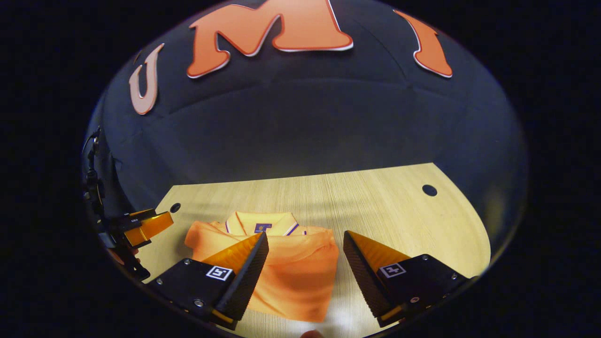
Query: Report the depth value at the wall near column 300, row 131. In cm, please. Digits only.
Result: 34.3
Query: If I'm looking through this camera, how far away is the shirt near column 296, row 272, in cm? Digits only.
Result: 20.5
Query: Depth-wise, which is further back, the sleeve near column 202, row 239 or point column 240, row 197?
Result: point column 240, row 197
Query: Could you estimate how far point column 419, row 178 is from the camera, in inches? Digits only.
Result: 14.3
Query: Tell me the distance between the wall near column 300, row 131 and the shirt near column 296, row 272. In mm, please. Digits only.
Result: 333
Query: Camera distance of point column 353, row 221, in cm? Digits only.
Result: 29.3
